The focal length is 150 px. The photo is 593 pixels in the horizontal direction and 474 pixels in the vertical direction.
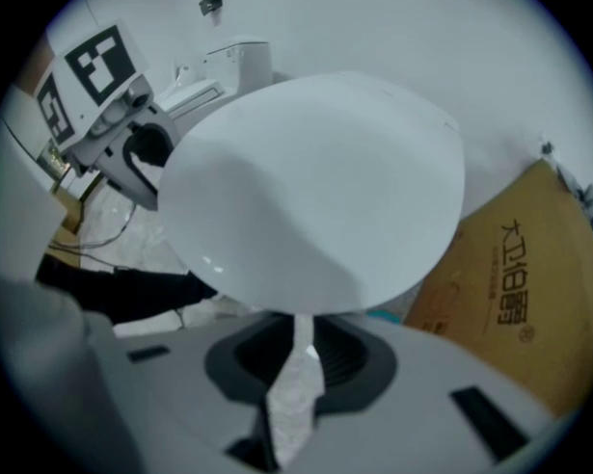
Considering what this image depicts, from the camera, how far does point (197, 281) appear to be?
35.6cm

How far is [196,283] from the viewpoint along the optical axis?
1.163ft

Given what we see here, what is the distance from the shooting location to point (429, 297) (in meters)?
0.43

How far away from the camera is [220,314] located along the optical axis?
1.632ft

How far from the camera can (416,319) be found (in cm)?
42.5

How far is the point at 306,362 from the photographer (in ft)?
1.43

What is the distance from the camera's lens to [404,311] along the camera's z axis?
505mm

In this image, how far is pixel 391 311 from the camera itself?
1.682ft

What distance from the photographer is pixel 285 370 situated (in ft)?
1.38
